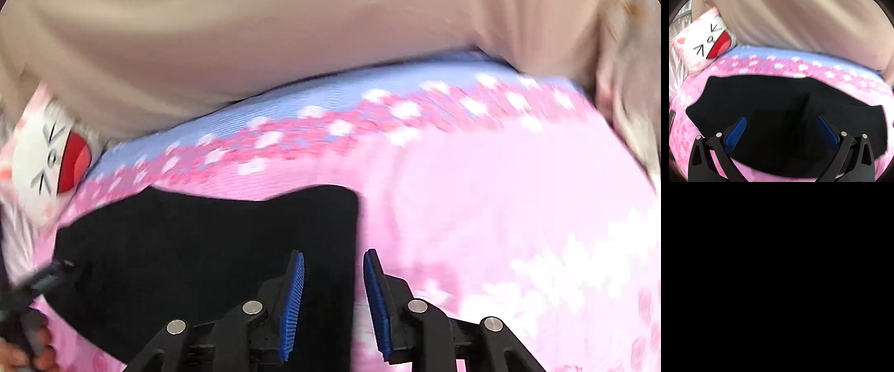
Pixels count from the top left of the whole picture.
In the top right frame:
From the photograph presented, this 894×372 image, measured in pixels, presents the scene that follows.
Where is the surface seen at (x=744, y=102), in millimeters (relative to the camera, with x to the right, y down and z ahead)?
(-78, 24, 174)

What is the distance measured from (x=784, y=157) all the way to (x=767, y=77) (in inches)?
7.23

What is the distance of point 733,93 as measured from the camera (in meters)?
0.184

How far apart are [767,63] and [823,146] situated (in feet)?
1.064

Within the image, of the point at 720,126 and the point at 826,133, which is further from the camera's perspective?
the point at 720,126

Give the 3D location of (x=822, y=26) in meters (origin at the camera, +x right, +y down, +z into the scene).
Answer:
(0.153, -0.242, 0.226)

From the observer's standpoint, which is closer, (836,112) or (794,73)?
(836,112)

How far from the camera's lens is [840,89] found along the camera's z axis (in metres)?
0.238

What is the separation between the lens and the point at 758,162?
0.102 metres

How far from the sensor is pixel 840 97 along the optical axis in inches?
7.30

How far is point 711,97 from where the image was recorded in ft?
0.580

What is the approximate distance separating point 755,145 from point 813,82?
0.194 m

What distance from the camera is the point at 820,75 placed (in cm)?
27.8

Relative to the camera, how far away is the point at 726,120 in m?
0.147

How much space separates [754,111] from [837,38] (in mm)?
383

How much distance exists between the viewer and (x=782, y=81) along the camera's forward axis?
21.1 cm

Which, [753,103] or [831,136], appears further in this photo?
[753,103]
